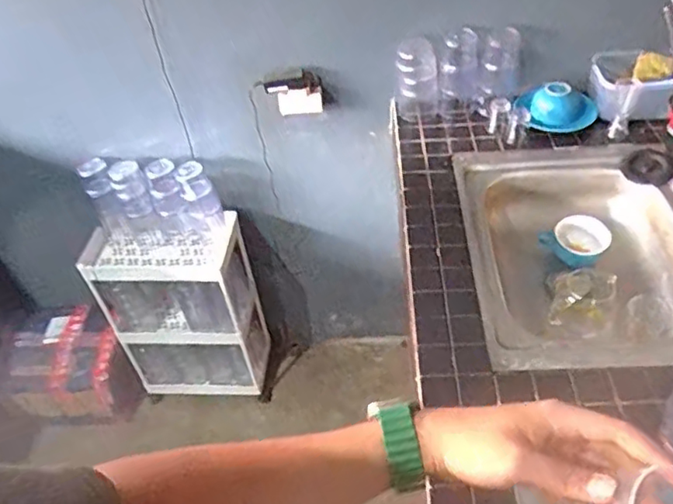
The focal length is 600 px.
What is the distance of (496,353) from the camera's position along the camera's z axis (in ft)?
2.740

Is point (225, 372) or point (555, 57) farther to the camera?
point (225, 372)

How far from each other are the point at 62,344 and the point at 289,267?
71.2cm

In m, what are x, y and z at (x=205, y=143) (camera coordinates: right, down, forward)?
(-0.321, -0.265, 1.469)

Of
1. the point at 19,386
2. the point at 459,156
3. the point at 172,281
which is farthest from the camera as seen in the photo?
the point at 19,386

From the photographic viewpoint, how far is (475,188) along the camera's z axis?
116.1 centimetres

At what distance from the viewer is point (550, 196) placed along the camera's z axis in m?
1.175

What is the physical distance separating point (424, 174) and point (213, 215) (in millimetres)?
599

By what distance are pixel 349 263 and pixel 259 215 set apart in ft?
1.100

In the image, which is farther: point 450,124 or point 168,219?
point 168,219

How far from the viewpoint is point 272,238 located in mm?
1703

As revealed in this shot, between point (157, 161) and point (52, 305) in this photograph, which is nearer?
point (157, 161)

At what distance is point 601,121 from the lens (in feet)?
3.984

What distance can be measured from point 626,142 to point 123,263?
4.068ft

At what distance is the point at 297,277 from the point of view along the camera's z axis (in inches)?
72.09

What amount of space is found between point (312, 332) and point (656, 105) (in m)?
1.194

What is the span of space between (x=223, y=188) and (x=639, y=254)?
1027mm

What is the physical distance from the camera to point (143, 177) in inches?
57.57

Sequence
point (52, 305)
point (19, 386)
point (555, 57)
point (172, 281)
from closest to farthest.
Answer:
point (555, 57)
point (172, 281)
point (19, 386)
point (52, 305)

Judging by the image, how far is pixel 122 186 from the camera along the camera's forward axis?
1486 millimetres

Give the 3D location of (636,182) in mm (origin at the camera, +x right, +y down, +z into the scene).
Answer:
(569, -131, 1112)

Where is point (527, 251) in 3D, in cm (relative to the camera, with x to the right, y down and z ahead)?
(36.7, -0.1, 113.4)

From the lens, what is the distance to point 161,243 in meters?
1.574
